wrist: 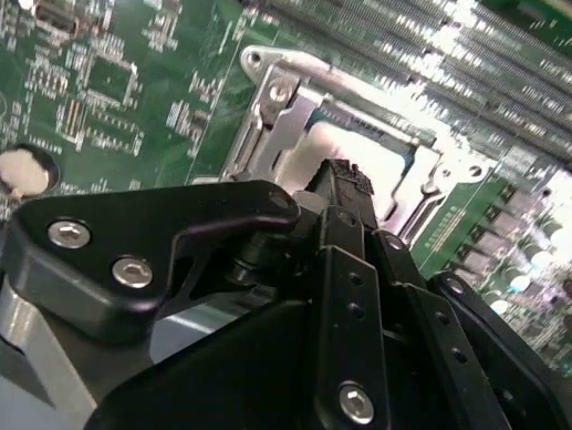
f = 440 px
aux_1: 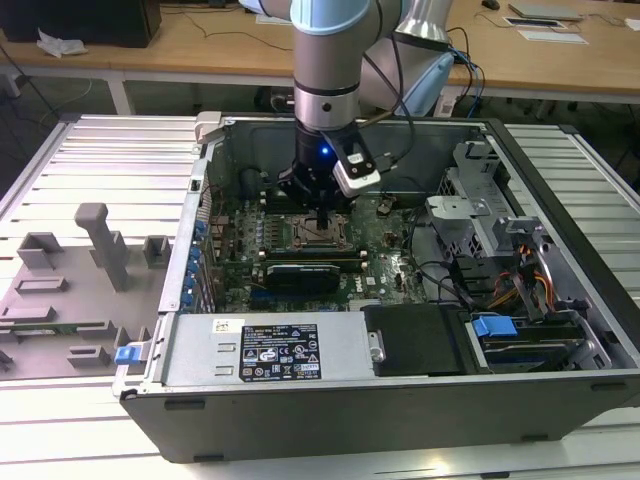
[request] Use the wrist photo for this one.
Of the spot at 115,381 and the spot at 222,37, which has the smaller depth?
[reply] the spot at 115,381
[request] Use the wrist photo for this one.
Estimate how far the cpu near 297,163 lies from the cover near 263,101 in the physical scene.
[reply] 1.0 inches
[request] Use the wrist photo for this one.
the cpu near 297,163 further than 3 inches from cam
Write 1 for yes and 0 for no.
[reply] 1
